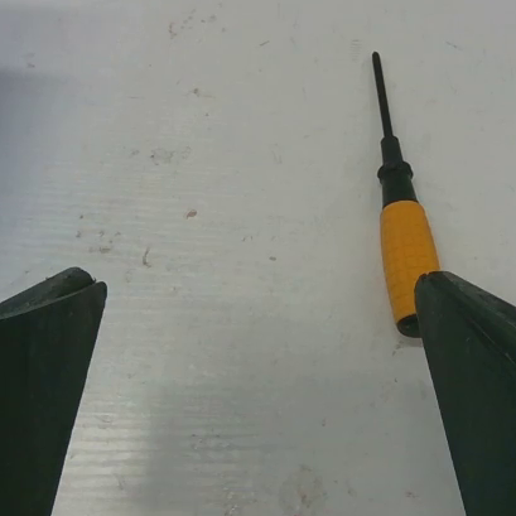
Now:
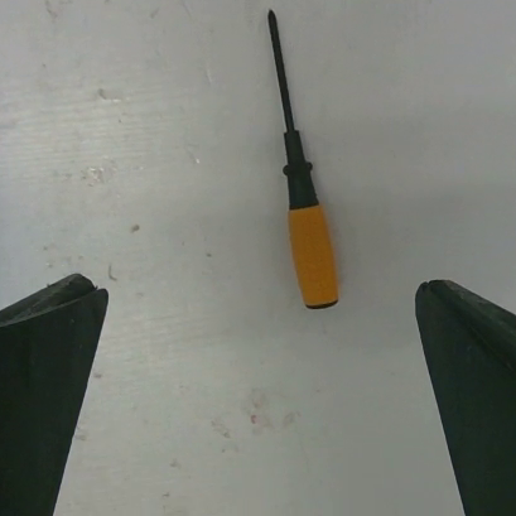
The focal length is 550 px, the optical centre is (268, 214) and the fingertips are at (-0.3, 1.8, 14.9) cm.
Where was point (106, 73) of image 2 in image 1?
[205, 78]
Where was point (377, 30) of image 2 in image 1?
[485, 81]
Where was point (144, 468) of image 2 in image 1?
out of view
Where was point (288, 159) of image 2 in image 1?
[384, 162]
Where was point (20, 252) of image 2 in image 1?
[52, 216]
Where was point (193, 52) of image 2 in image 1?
[294, 73]
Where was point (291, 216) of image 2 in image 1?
[383, 216]
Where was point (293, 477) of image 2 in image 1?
out of view
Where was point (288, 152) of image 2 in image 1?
[384, 157]
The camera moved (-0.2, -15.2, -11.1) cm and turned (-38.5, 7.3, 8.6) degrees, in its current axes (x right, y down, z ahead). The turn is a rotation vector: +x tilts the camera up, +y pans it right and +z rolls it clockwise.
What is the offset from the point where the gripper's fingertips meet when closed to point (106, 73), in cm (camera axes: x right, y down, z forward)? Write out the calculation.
Same point in image 1: (205, 78)
Lens distortion: small
Corrected for the turn = (205, 78) rotated by (38.5, -7.3, -8.6) degrees = (-3, -486)
Parallax in y = -486 − 73 = -559 px
Pixels from centre = -486 − 214 = -700 px
Depth = (focal length × move down − pixels from centre × move ahead) / parallax = (550 × (-15.2) − (-700) × (-11.1)) / (-559) = (-8360 − 7770) / (-559) = -16130 / (-559) = 28.9 cm
Right of the camera = (x − centre x) × depth / focal length = (106 − 268) × 28.9 / 550 = -8.5 cm
Down from the camera = (y − centre y) × depth / focal length = (73 − 214) × 28.9 / 550 = -7.4 cm
From the fingertips = (right, down, depth) − fingertips = (-8.5, -7.4, 28.9) − (-0.3, 1.8, 14.9) = (-8.2, -9.2, 14.0) cm
Between the fingers? no
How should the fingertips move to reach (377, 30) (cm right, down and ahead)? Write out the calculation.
Same point in image 1: (485, 81)
Lens distortion: small
Corrected for the turn = (485, 81) rotated by (38.5, -7.3, -8.6) degrees = (435, -518)
Parallax in y = -518 − 30 = -548 px
Pixels from centre = -518 − 214 = -732 px
Depth = (focal length × move down − pixels from centre × move ahead) / parallax = (550 × (-15.2) − (-732) × (-11.1)) / (-548) = (-8360 − 8125.2) / (-548) = -16485.2 / (-548) = 30.1 cm
Right of the camera = (x − centre x) × depth / focal length = (377 − 268) × 30.1 / 550 = 6.0 cm
Down from the camera = (y − centre y) × depth / focal length = (30 − 214) × 30.1 / 550 = -10.1 cm
From the fingertips = (right, down, depth) − fingertips = (6.0, -10.1, 30.1) − (-0.3, 1.8, 14.9) = (6.3, -11.9, 15.2) cm
Between the fingers? no
